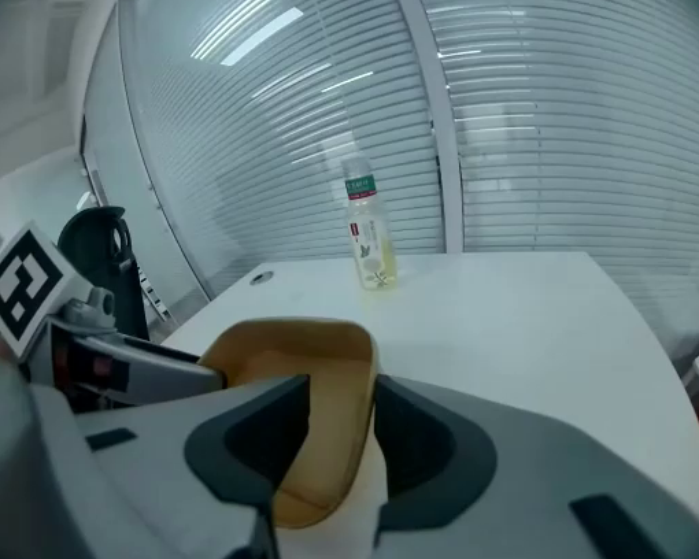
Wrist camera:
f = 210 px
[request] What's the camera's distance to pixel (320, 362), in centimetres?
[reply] 14.1 centimetres
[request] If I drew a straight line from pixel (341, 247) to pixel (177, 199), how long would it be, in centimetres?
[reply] 71.4 centimetres
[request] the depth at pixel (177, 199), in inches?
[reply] 25.4 inches
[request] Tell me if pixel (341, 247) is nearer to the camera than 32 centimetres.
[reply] No
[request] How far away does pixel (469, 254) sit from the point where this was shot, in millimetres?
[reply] 351 millimetres
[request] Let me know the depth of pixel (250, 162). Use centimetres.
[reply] 46.1 centimetres
